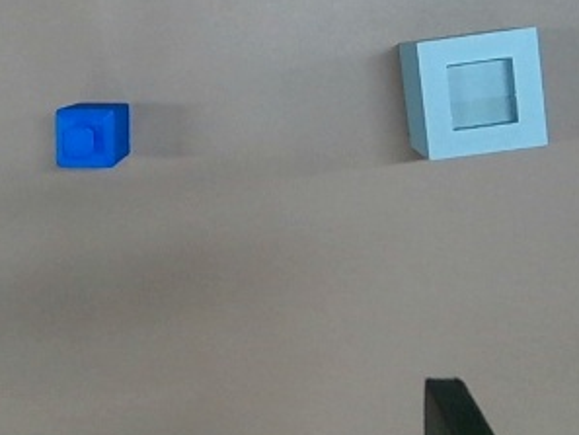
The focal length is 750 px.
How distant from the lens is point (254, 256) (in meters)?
0.669

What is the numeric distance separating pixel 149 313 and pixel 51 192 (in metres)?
0.137

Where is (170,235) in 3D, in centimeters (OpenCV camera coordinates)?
(-10.5, 1.4, 66.3)

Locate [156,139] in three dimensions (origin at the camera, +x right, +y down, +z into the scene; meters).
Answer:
(-0.115, -0.068, 0.644)

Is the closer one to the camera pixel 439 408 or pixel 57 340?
pixel 439 408

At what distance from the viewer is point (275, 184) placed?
655mm

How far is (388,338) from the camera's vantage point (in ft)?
2.258

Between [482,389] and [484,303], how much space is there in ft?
0.260

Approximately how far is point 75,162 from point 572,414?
489 millimetres

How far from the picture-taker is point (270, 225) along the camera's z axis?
0.663m

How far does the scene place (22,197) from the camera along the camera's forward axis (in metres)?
0.653

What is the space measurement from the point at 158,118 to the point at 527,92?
301mm

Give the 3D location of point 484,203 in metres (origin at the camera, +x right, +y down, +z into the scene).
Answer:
(0.168, -0.013, 0.663)

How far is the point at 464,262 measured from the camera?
67.5 cm

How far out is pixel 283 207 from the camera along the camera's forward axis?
660 millimetres

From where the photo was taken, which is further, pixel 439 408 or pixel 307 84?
pixel 307 84

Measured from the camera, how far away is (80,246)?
26.13 inches

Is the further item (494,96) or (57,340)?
(57,340)

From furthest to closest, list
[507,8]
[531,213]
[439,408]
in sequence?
[531,213] > [507,8] > [439,408]

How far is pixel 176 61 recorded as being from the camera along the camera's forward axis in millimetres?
629

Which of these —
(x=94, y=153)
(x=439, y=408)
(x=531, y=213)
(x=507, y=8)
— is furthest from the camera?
(x=531, y=213)

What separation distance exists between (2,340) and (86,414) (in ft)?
0.331
